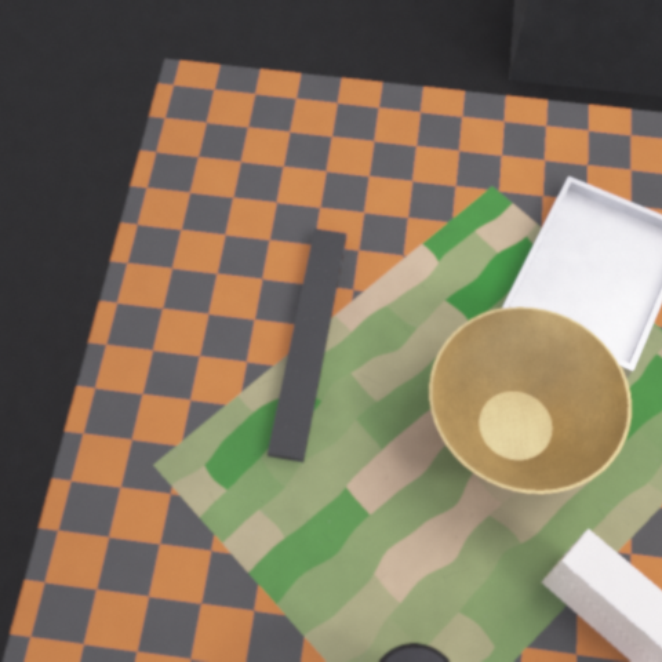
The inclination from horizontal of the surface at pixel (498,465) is 51 degrees.
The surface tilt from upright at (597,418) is 35 degrees.
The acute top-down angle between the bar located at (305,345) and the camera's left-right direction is 80 degrees.
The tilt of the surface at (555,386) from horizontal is 50 degrees.
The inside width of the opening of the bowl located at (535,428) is 168 mm.
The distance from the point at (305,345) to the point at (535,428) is 228 mm.
